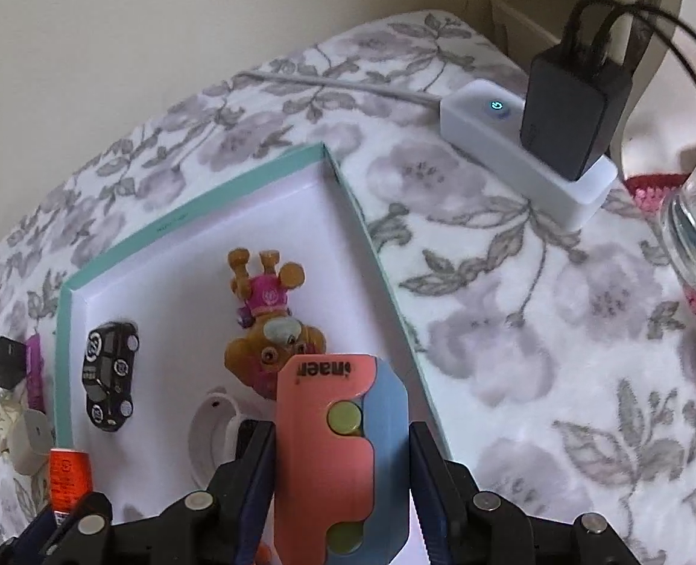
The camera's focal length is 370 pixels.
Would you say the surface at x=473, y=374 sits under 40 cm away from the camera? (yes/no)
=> yes
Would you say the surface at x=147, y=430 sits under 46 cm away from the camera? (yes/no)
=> yes
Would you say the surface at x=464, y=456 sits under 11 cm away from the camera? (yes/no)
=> no
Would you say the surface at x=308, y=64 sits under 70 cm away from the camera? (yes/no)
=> yes
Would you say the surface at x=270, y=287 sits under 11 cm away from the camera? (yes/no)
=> no
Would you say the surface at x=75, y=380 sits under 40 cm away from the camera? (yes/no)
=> yes
